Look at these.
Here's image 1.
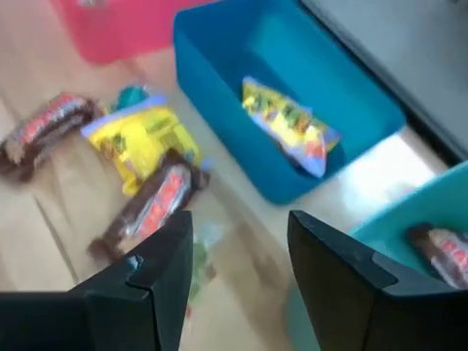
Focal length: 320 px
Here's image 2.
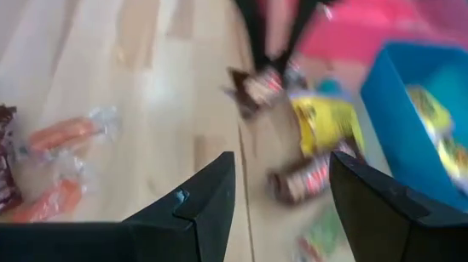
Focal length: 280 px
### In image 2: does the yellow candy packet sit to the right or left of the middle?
right

